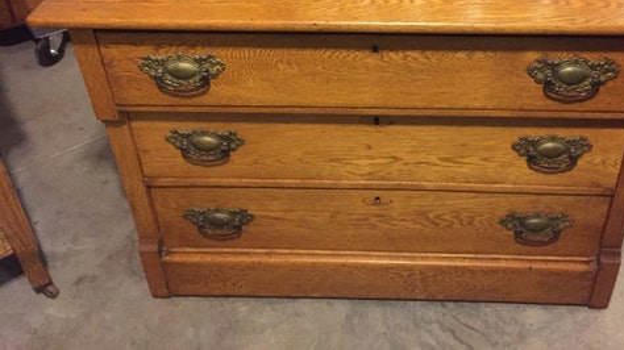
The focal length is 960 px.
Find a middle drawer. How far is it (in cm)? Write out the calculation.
Pixel: (382, 149)
Endpoints: (137, 145), (623, 153)
Apparent size = sqrt((623 - 137)^2 + (153 - 145)^2) = 486 px
Real size: about 87.7 cm
Depth = focal length * real size / apparent size = 960 * 87.7 / 486 = 173.2 cm
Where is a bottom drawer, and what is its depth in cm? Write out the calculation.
Pixel: (381, 223)
Endpoints: (159, 215), (602, 226)
Apparent size = sqrt((602 - 159)^2 + (226 - 215)^2) = 443 px
Real size: about 84.4 cm
Depth = focal length * real size / apparent size = 960 * 84.4 / 443 = 182.9 cm
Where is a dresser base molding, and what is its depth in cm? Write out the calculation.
Pixel: (381, 275)
Endpoints: (163, 267), (590, 279)
Apparent size = sqrt((590 - 163)^2 + (279 - 267)^2) = 427 px
Real size: about 84.2 cm
Depth = focal length * real size / apparent size = 960 * 84.2 / 427 = 189.3 cm
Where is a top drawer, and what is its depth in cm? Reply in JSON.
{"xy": [378, 71], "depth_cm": 162.2}
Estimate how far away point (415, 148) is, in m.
1.738
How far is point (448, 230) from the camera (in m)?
1.846
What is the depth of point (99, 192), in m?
2.220
